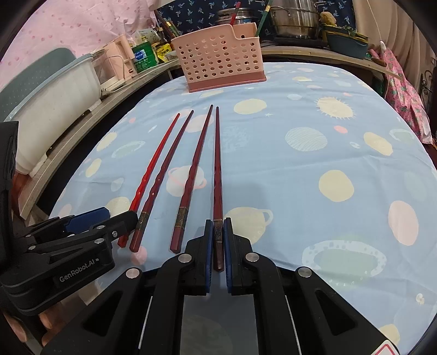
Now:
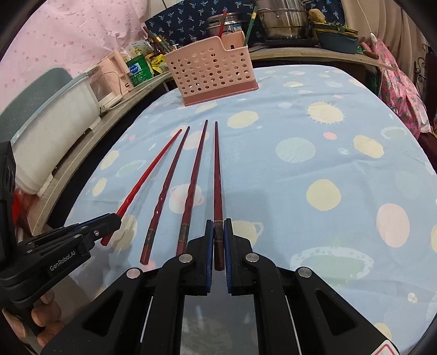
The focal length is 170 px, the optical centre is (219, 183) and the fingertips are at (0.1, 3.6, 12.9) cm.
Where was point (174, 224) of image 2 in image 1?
[171, 207]
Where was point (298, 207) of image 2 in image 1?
[310, 196]
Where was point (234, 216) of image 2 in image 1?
[240, 203]
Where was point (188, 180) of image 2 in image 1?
[189, 162]
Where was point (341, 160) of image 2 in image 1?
[352, 154]
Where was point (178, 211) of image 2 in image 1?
[176, 194]
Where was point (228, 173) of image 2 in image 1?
[233, 157]
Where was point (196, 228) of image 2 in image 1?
[196, 213]
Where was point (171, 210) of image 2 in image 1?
[168, 192]
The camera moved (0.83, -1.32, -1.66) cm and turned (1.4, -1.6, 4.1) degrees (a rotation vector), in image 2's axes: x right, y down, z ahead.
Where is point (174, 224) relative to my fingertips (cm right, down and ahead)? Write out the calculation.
Same point in image 1: (171, 207)
Lens distortion: small
Corrected for the turn = (171, 207) rotated by (-1.4, 1.6, -4.1) degrees = (178, 214)
Disparity in y = 214 - 224 = -10 px
Pixels from centre = 214 - 183 = 31 px
Depth = (focal length · move down - pixels from centre · move ahead) / disparity = (170 · (-1.32) - 31 · (-1.66)) / (-10) = (-224.4 - (-51.46)) / (-10) = -172.94 / (-10) = 17.3 cm
Right of the camera ≈ -4.8 cm
Down from the camera ≈ 4.4 cm
Offset = (right, down, depth) - fingertips = (-4.8, 4.4, 17.3) - (0.1, 3.6, 12.9) = (-4.9, 0.8, 4.4) cm
If I closed now, would that point be between the fingertips? no
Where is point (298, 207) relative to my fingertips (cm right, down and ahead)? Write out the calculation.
Same point in image 1: (310, 196)
Lens distortion: too large to triangulate
Depth by eye ≈ 14.0 cm
Right of the camera ≈ 7.1 cm
Down from the camera ≈ 2.1 cm
Offset = (right, down, depth) - fingertips = (7.1, 2.1, 14.0) - (0.1, 3.6, 12.9) = (7.0, -1.5, 1.1) cm
If I closed now, would that point be between the fingertips? no
